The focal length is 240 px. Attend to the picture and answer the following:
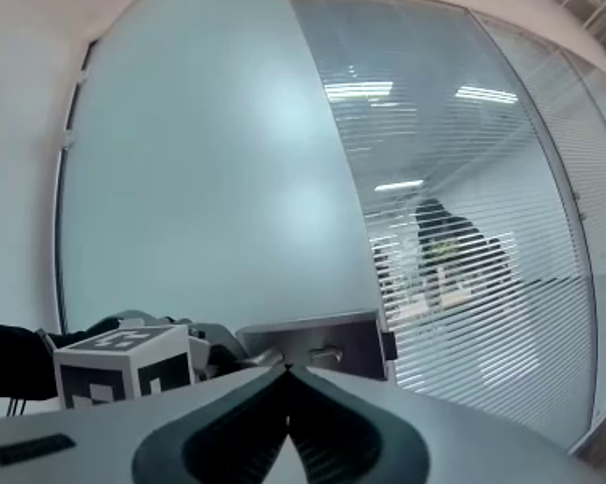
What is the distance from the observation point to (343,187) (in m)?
0.647

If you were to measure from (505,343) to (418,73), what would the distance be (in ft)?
3.291

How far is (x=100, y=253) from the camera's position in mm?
561

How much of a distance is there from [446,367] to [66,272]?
1158 mm

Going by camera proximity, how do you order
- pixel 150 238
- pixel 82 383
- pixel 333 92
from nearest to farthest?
pixel 82 383 < pixel 150 238 < pixel 333 92

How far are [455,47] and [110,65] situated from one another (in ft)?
4.880

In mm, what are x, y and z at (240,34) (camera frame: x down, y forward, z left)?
(-773, 724, 223)

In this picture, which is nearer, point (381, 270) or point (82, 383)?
point (82, 383)

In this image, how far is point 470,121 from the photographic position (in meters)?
0.758

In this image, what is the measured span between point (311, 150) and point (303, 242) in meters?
0.266

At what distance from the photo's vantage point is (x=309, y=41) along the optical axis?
0.762 m

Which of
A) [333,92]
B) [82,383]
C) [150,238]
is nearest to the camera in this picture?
[82,383]

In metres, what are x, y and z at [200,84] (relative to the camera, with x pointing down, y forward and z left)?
(-0.523, 0.679, 0.333)

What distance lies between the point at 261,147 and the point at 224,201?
0.627 feet

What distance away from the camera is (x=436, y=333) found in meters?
0.615

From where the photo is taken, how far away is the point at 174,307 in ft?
1.817

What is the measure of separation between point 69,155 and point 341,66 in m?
0.997

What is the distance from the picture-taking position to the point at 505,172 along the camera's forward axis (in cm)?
73.3

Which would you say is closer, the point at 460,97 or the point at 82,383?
the point at 82,383

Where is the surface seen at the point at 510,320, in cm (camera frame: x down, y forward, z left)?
(25.4, 64.3, -68.4)

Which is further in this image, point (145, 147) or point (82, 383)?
point (145, 147)

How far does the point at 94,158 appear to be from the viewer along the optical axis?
607 millimetres

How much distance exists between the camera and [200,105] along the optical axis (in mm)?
665
